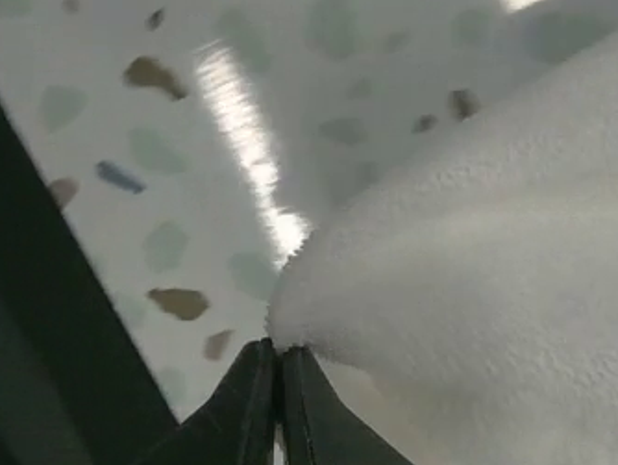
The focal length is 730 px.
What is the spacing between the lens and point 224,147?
22.7 cm

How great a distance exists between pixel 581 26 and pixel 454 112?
4.2 cm

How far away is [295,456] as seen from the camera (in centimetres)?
9.1

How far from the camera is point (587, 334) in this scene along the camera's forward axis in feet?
0.63

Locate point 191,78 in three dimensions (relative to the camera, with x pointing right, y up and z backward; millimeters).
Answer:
(-36, 46, -221)

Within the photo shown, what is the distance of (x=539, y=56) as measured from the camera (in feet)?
0.70

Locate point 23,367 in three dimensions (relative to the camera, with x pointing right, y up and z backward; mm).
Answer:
(-102, -48, -253)

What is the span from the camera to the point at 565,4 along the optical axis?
209 millimetres

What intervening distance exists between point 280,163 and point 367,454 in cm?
15.0

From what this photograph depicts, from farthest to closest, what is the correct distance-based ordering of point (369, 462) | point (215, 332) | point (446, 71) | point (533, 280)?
point (215, 332) > point (446, 71) > point (533, 280) > point (369, 462)

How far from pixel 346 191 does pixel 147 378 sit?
0.10 metres

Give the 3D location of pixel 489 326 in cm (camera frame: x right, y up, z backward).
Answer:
(4.4, -2.3, -18.0)

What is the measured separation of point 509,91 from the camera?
0.22 metres

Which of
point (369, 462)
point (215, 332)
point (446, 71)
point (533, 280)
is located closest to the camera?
point (369, 462)

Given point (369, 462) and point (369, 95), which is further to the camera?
point (369, 95)

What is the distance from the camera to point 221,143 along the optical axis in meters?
0.23

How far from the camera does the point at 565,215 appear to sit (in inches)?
7.48

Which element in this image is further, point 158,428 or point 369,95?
point 158,428

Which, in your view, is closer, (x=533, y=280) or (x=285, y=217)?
(x=533, y=280)

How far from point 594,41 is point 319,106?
0.08 metres

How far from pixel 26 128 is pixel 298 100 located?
0.09 metres

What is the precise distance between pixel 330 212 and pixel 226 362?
0.214 feet

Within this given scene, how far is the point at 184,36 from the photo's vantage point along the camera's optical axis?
0.22 m
